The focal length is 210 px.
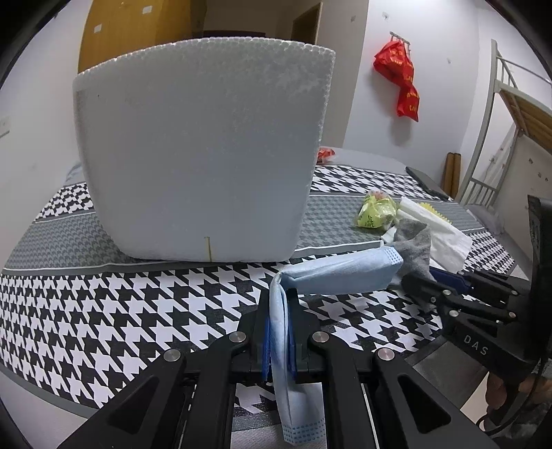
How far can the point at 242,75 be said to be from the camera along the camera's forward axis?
0.279 ft

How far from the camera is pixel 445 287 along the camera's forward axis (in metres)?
0.12

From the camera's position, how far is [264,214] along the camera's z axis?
144 millimetres

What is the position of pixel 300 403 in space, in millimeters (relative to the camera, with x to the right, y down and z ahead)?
(10, 71, 72)

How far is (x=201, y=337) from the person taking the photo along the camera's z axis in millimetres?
120

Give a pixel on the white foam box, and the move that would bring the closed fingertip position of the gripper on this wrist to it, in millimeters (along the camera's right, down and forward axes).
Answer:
(200,155), offset (-45, -84, -19)

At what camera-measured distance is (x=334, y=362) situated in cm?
6.1

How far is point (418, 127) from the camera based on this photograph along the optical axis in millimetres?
1303

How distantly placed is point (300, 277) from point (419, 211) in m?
0.22

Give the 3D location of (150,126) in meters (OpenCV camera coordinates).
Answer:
(-0.073, -0.066, 0.094)

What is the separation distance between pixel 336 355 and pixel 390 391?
2.4 centimetres

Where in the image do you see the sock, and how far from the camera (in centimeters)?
(414,242), 16.2 centimeters

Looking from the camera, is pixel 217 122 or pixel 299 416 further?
pixel 217 122

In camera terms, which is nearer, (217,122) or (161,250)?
(217,122)

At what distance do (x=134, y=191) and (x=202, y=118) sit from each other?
0.222 ft

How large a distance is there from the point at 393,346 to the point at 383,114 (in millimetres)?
1601

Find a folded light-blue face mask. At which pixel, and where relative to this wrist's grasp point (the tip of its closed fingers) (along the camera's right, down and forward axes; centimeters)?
(345, 273), offset (3.6, -1.7, -2.3)

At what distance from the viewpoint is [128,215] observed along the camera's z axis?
0.13 m

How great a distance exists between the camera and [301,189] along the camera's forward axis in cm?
13.4

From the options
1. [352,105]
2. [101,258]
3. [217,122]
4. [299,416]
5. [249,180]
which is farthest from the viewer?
[352,105]
